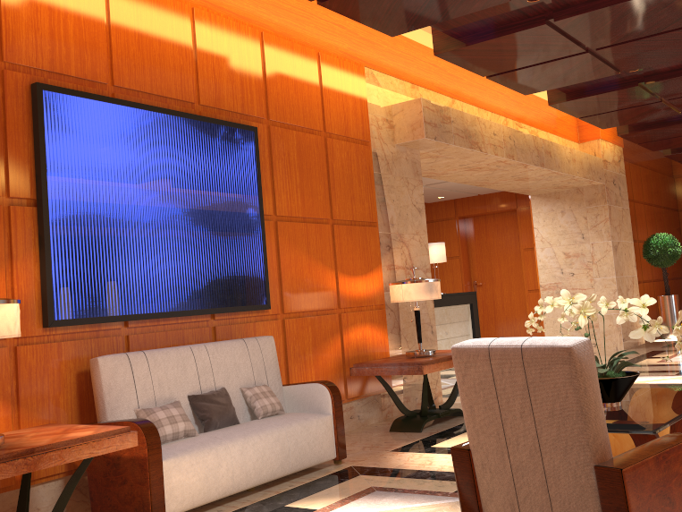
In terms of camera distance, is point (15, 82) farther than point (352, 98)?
No

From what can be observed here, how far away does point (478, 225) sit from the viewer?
16.2m

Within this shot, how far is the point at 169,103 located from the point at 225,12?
108 cm

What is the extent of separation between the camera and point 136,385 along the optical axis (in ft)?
15.6

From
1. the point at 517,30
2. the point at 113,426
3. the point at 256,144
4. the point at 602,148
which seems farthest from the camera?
the point at 602,148

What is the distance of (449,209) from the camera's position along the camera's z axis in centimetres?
1623

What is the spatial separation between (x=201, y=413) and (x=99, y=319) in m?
0.87

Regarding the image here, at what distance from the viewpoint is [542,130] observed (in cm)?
1194

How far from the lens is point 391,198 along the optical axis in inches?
319

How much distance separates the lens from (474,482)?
290 centimetres

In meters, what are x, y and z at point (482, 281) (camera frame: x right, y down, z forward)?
(2.88, 0.52, 16.21)

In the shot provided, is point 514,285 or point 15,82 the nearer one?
point 15,82

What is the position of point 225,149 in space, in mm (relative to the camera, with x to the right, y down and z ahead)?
(-873, -803, 5969)

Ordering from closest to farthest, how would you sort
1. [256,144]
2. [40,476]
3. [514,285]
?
[40,476]
[256,144]
[514,285]

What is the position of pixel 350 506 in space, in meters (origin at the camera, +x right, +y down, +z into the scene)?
(0.05, 1.40, 4.47)

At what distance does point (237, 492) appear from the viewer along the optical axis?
15.6ft

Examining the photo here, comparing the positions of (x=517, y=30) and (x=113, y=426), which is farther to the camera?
(x=517, y=30)

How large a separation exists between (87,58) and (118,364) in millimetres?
1968

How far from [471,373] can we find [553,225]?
37.1ft

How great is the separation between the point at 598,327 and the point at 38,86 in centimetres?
1068

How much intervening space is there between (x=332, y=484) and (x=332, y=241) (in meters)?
2.62

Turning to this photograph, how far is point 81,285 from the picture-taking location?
4.79 m

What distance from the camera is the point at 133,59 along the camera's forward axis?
537cm
